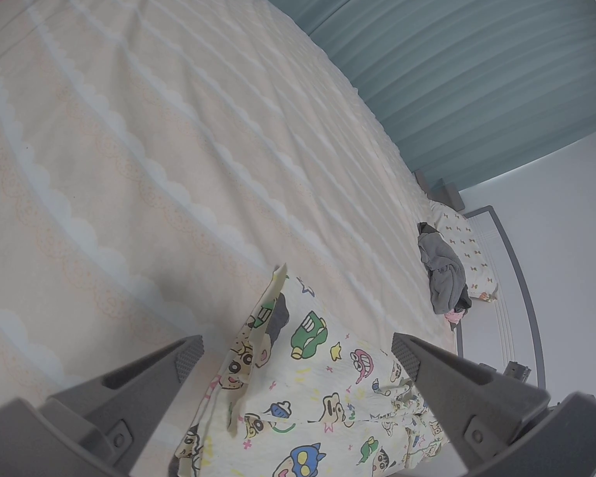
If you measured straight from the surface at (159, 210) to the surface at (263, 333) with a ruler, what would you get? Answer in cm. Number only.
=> 12.1
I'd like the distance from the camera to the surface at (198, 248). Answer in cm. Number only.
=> 15.0
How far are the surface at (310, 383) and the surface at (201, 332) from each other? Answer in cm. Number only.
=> 10.8
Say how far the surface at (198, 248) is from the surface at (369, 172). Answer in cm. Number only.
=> 49.1
